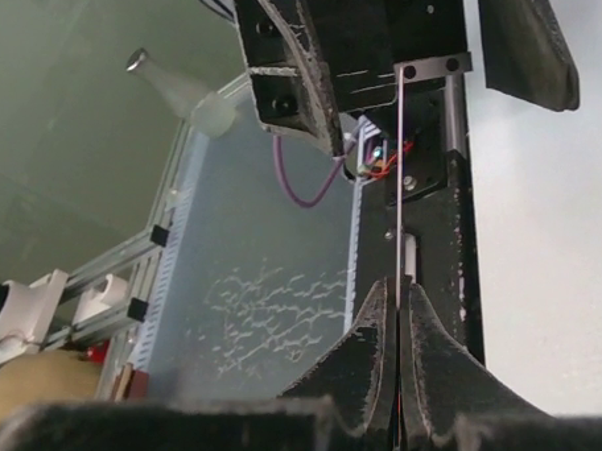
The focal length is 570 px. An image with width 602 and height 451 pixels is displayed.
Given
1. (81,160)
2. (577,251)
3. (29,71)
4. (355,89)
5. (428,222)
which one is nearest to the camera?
(355,89)

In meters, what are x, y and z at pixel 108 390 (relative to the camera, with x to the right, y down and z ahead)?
(-0.227, 0.201, 0.740)

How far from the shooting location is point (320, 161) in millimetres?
702

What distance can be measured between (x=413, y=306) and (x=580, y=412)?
0.293 m

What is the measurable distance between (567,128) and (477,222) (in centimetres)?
11.0

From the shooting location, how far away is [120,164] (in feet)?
5.484

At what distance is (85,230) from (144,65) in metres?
1.039

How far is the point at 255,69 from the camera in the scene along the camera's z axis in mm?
228

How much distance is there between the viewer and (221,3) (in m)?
0.837

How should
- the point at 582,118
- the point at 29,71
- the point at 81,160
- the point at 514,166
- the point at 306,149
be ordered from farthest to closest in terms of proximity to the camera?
the point at 81,160 → the point at 29,71 → the point at 306,149 → the point at 514,166 → the point at 582,118

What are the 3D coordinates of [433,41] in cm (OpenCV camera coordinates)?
(5.9, -8.3, 24.9)

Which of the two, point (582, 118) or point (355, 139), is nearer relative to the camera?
point (582, 118)

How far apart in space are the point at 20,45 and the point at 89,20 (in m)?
0.165

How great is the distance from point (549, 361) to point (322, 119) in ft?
0.929

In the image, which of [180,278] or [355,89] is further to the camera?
[180,278]

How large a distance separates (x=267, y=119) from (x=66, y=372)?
0.702m

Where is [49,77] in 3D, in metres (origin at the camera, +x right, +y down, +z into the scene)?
(-0.605, -0.365, 1.524)

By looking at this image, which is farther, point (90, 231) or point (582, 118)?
point (90, 231)

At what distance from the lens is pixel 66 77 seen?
153.2 cm

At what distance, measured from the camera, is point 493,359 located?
405mm

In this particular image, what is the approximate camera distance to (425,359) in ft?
0.288

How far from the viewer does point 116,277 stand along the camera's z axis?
3.052 feet

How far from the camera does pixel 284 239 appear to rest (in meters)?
0.677
